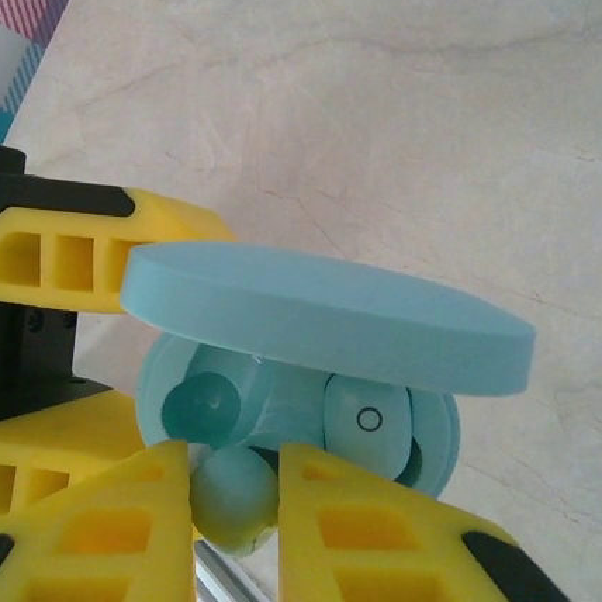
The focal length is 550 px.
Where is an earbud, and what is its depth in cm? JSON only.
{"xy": [235, 501], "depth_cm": 8.3}
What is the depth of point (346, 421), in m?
0.095
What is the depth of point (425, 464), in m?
0.097
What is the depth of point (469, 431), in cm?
31.0
